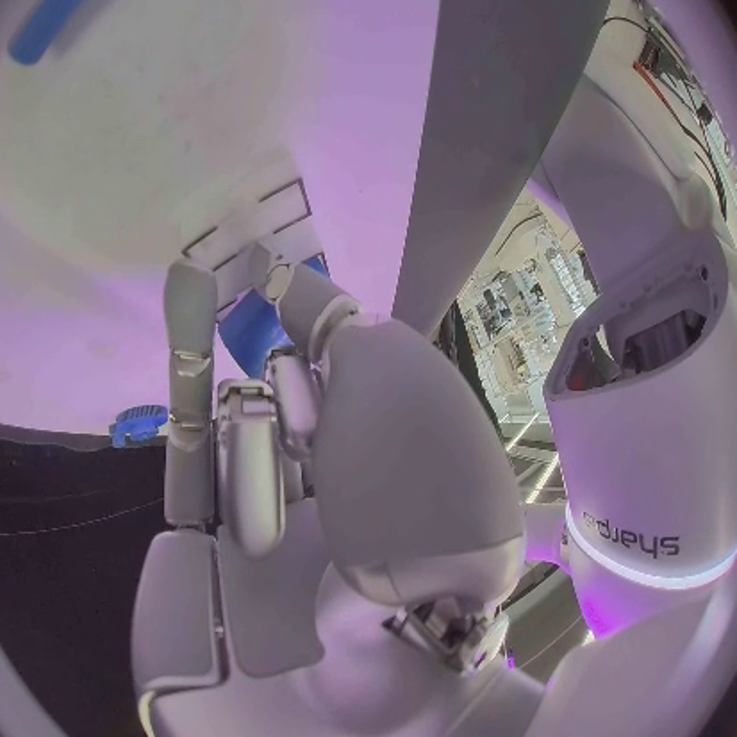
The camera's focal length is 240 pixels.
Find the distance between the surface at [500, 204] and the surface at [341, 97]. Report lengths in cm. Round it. 18
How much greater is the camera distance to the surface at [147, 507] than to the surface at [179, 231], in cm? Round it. 50
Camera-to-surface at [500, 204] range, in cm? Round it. 18
